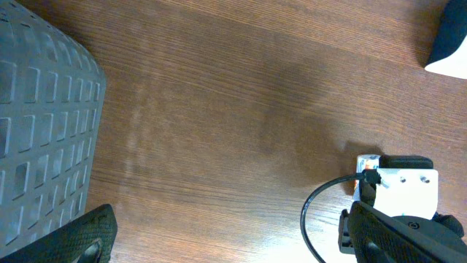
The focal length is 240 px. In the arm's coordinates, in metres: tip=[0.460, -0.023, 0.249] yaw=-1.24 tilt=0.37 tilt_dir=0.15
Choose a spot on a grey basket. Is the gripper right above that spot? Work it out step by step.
Grey basket: pixel (52, 77)
Where the gripper would land: (221, 139)
Gap right in the image ≈ -0.148 m
Gap up in the image ≈ 0.070 m
Image right, in the arm's axes = (cos(yaw), sin(yaw)) = (cos(-1.24), sin(-1.24)) = (0.325, -0.946)
Image up, in the arm's axes = (-sin(yaw), cos(yaw)) = (0.946, 0.325)
Move = gap right × image right + gap up × image up = -0.148 × (0.325, -0.946) + 0.070 × (0.946, 0.325) = (0.018, 0.163) m
Goal = tip + move = (0.460, -0.023) + (0.018, 0.163) = (0.478, 0.140) m
Length of the move = √(0.018² + 0.163²) = 0.164 m
Lined up (within 0.02 m)? 0.164 ≥ 0.02, so no
